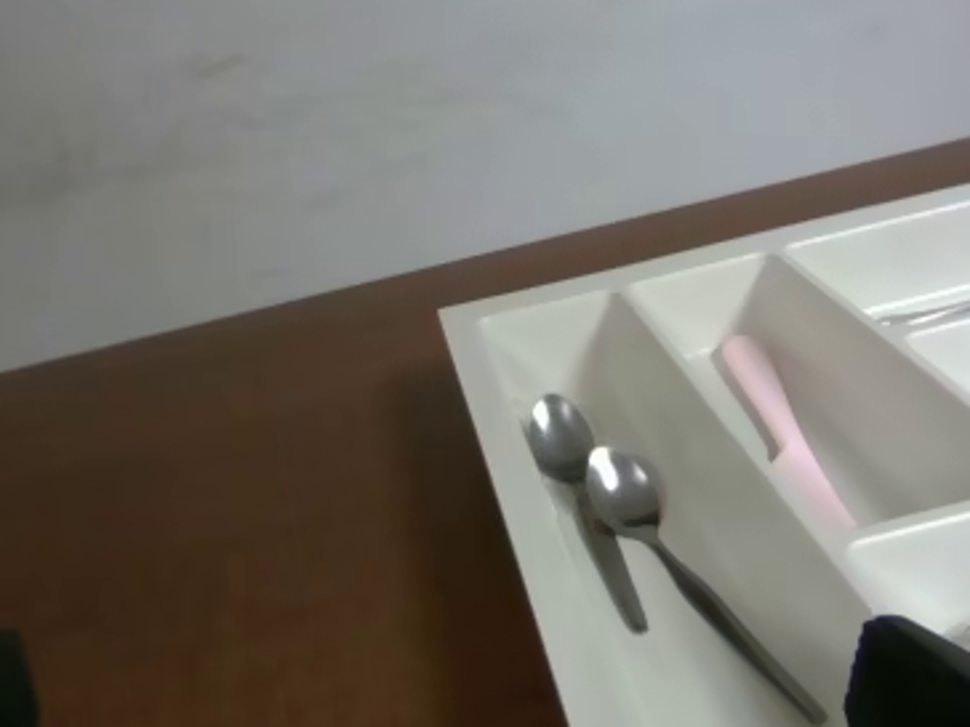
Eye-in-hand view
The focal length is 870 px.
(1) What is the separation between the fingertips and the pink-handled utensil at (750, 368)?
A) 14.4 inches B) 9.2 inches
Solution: A)
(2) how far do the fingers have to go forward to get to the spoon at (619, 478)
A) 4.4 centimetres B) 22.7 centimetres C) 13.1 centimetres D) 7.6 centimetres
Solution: B)
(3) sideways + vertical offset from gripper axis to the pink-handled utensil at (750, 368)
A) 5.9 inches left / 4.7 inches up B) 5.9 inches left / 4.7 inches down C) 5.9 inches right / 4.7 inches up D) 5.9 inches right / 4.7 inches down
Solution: D)
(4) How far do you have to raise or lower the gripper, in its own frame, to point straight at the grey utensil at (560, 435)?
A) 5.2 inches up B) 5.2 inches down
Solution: B)
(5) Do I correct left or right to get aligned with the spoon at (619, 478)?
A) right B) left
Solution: A)
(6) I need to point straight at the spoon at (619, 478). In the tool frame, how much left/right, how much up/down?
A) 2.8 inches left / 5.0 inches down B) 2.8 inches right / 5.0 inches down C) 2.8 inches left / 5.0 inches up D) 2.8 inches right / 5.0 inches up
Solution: B)
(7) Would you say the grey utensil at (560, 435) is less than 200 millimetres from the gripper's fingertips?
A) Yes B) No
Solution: B)
